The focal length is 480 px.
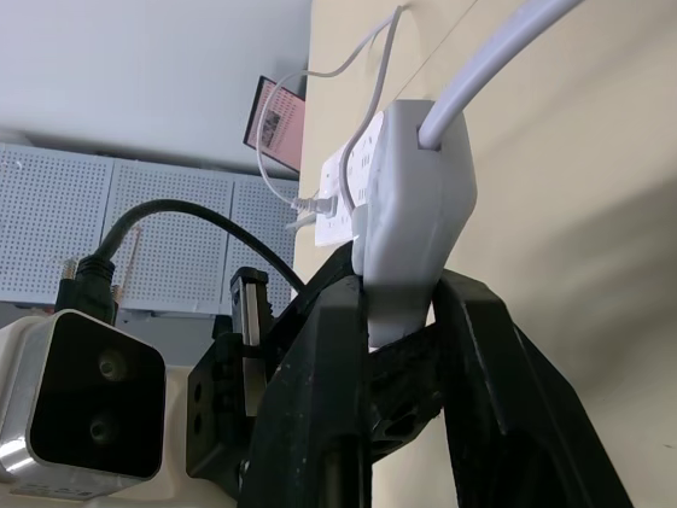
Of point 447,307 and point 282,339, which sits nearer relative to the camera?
point 447,307

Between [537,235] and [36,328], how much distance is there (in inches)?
7.13

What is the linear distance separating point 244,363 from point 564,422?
10.7 centimetres

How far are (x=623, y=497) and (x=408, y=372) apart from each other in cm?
4.8

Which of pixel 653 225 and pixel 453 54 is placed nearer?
pixel 653 225

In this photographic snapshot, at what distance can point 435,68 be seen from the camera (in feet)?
1.036

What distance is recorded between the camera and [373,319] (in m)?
0.098

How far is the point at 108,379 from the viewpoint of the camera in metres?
0.132

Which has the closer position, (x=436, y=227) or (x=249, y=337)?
(x=436, y=227)

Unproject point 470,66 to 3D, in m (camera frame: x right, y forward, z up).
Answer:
(0.020, 0.070, 0.028)

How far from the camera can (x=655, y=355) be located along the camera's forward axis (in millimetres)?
142

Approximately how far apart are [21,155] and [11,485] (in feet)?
4.147

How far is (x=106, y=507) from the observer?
12.7cm

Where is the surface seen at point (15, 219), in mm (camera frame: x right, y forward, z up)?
(-757, 1116, 82)

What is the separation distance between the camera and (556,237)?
7.40 inches

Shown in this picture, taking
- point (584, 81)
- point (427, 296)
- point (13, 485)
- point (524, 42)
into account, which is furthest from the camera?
point (584, 81)

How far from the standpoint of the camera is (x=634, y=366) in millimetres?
149

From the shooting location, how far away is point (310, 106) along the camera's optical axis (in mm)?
664

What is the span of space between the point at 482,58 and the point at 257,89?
84.3cm

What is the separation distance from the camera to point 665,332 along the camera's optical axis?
14.0 centimetres

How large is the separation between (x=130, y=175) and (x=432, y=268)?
48.61 inches

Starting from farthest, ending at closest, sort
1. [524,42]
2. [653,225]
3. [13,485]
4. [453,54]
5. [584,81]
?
[453,54], [584,81], [653,225], [13,485], [524,42]

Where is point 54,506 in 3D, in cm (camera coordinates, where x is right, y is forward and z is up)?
(-7.0, 12.0, -6.3)
